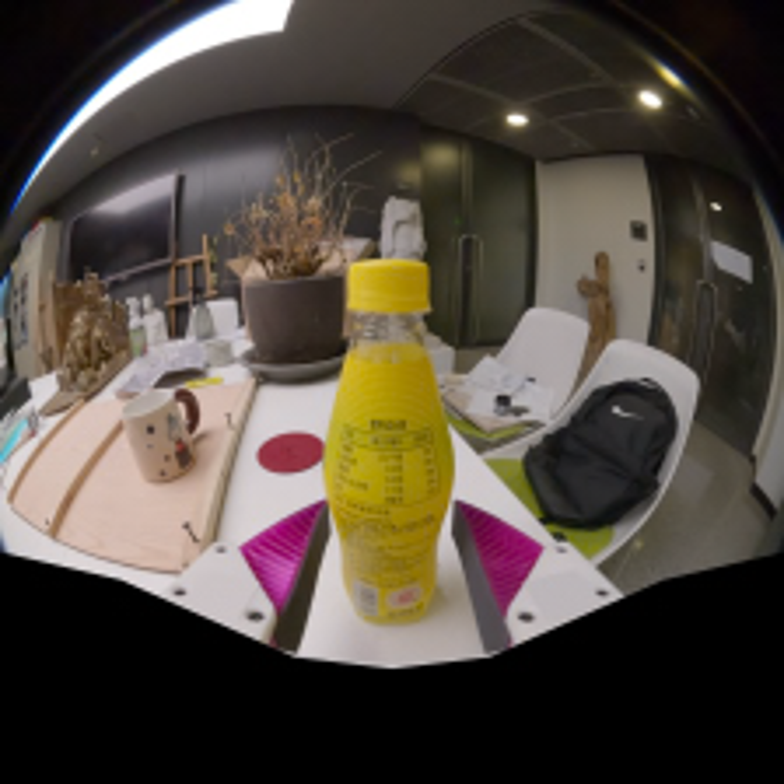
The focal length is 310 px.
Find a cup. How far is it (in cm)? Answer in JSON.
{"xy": [159, 435], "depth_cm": 27.8}
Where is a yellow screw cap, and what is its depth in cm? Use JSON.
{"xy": [386, 285], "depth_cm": 10.1}
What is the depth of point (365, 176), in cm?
232.3
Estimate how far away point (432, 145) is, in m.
2.502
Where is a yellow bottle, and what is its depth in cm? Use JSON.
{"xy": [386, 456], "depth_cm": 11.6}
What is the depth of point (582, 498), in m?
0.570
